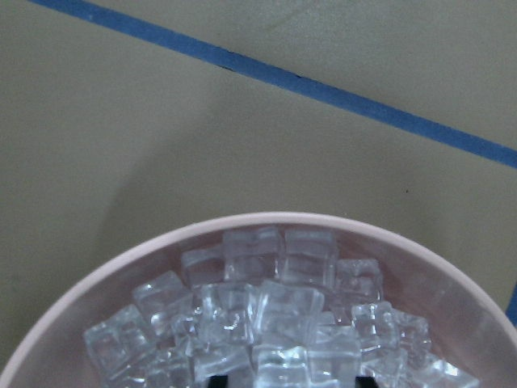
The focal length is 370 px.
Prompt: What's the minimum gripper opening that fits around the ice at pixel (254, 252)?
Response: Around 25 mm across.

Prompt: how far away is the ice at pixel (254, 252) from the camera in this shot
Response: Roughly 159 mm from the viewpoint.

